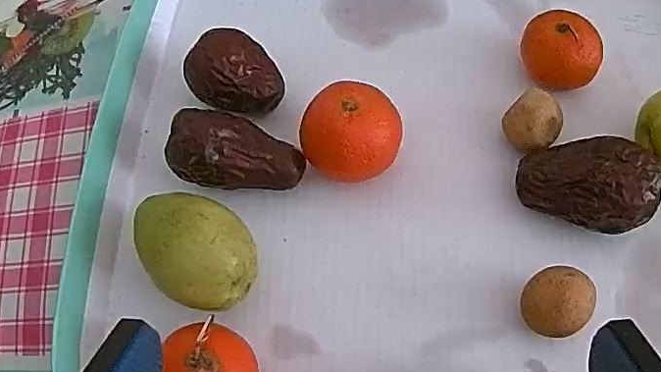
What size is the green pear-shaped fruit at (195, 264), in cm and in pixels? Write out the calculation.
Real span ≈ 4.0 cm
Edge pixels: (195, 195), (195, 308)
Span in the image = 308 - 195 = 113 px
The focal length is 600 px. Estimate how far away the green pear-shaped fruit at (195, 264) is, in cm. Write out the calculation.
Depth = focal length * real span / span in the image = 600 * 4.0 / 113 = 21.2 cm
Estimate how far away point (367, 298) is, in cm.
22.2
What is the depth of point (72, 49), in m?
0.30
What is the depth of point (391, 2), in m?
0.29
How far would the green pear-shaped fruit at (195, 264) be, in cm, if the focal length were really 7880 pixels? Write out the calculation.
Depth = focal length * real span / span in the image = 7880 * 4.0 / 113 = 278.9 cm
